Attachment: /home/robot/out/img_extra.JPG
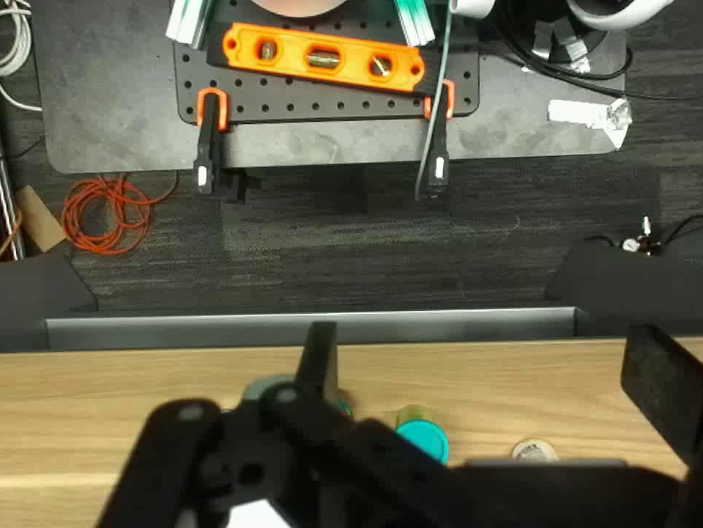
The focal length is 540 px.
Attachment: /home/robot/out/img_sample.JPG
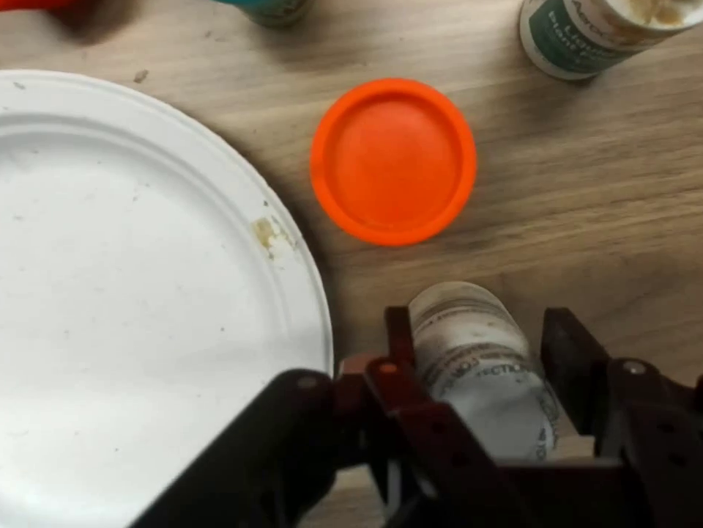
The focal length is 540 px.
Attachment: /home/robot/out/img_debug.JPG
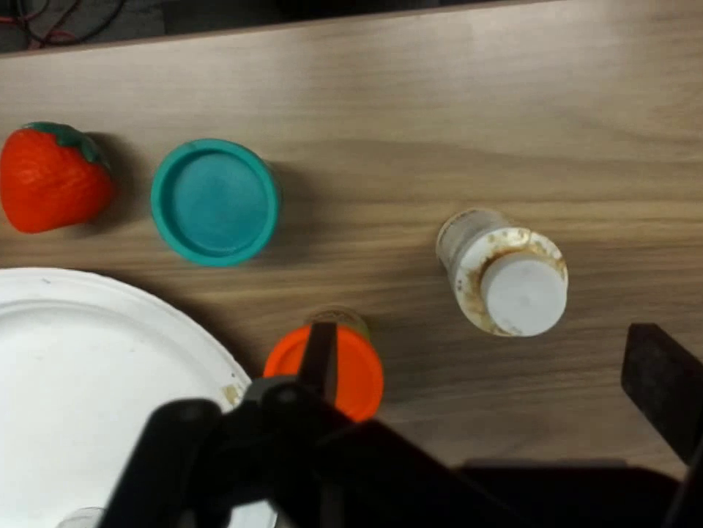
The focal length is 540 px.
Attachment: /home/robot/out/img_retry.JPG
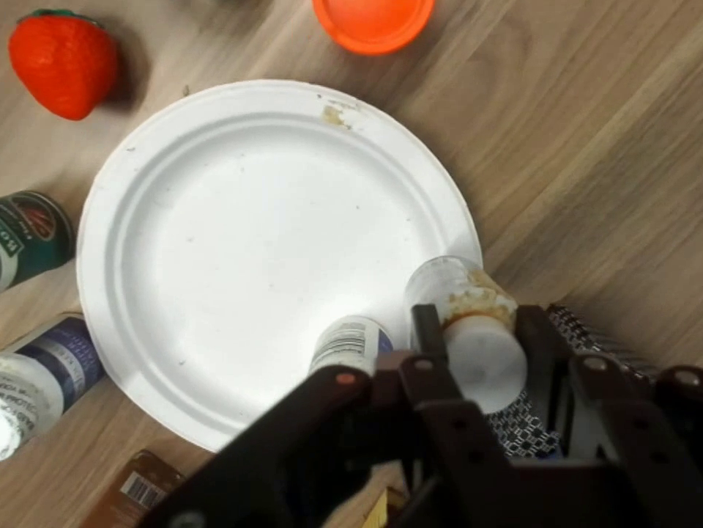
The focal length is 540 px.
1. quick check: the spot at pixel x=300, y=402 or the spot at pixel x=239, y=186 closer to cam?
the spot at pixel x=300, y=402
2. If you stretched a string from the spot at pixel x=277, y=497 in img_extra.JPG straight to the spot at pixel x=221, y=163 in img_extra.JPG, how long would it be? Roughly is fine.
52 cm
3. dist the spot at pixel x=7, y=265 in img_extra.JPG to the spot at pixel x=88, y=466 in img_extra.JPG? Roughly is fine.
106 cm
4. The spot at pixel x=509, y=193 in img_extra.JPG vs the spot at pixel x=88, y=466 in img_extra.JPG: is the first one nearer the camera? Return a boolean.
false
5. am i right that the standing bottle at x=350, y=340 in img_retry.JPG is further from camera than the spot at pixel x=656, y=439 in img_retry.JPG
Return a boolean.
true
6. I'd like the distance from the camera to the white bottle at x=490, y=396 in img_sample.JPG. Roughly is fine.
15 cm
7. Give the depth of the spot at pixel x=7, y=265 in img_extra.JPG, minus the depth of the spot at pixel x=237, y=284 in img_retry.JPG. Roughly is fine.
107 cm
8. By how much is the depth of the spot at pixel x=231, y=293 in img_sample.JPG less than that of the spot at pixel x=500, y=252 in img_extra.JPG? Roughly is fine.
132 cm
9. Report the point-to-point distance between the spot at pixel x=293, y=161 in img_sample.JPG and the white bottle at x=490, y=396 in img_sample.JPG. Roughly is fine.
12 cm
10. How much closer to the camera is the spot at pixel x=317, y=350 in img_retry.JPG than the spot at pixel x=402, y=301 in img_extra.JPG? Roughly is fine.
129 cm
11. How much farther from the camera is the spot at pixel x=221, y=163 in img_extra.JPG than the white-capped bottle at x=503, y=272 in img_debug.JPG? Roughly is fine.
41 cm
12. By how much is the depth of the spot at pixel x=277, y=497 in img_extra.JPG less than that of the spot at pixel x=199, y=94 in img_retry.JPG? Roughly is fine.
15 cm
